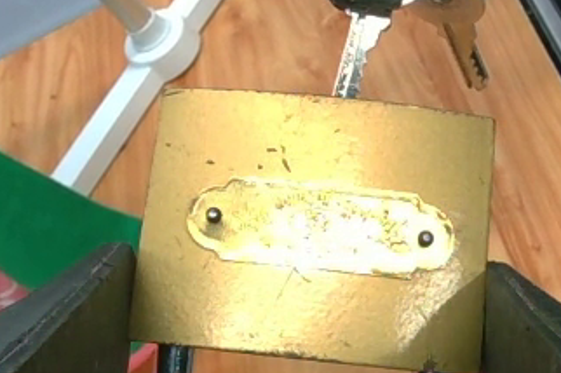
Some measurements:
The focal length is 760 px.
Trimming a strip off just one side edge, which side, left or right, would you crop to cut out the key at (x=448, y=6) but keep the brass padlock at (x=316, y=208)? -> Right
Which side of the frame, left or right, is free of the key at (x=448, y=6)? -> Left
